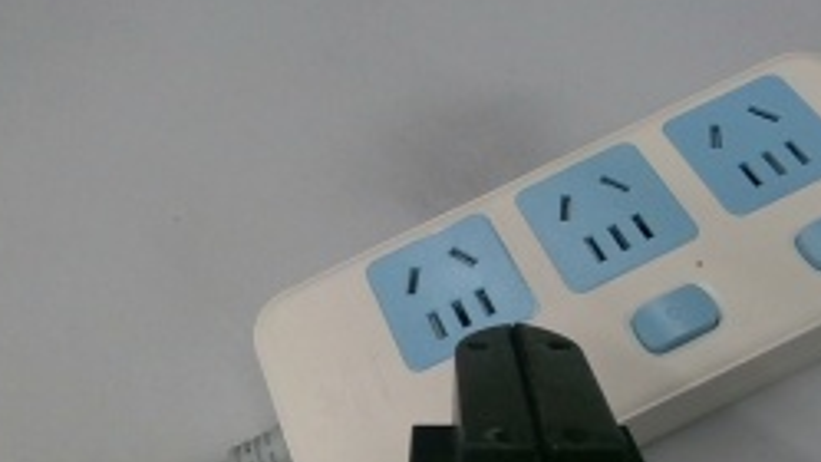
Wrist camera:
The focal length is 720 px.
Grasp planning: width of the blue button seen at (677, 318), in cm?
I'd estimate 1.2 cm.

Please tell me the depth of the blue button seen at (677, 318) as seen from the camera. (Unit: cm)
It's about 15.6 cm away.

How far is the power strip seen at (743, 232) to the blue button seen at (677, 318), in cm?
They're about 2.7 cm apart.

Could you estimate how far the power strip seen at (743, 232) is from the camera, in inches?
Close to 6.4 in.

